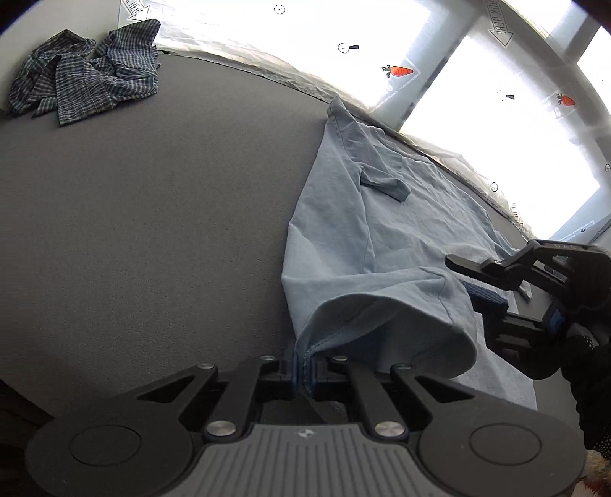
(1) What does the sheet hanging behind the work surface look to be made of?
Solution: Translucent plastic
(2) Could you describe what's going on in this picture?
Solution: A black gripper in the foreground is pinching the near end of a light-coloured garment spread over a dark grey surface, and another black gripper reaches in from the right. A crumpled checked cloth lies at the far left. Behind the surface hangs a bright, translucent sheet with small printed pictures, including carrots.
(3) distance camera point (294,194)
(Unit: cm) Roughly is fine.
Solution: 34
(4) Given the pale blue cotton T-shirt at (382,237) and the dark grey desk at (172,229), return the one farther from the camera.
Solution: pale blue cotton T-shirt
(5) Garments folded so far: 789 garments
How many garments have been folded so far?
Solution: 789 garments
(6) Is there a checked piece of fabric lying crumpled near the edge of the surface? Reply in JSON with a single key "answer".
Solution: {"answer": "yes"}
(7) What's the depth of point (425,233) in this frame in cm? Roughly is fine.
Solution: 42
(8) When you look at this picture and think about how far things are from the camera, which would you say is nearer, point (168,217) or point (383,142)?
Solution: point (168,217)
